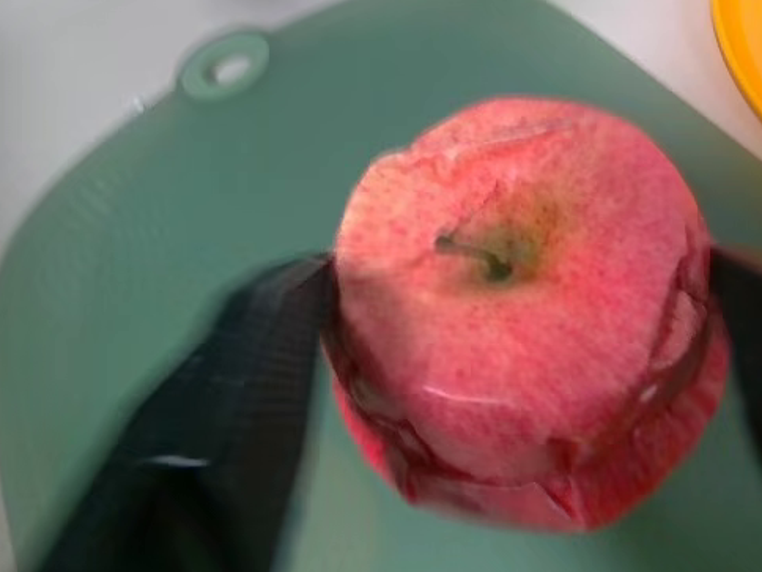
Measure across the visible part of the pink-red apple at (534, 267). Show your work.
Physical size ≈ 6.8 cm
Endpoints: (513, 524), (549, 100)
Size in pixels = sqrt((549 - 513)^2 + (524 - 100)^2) = 426 px
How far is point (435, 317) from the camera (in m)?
0.089
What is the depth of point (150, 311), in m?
0.187
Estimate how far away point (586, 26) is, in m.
0.213
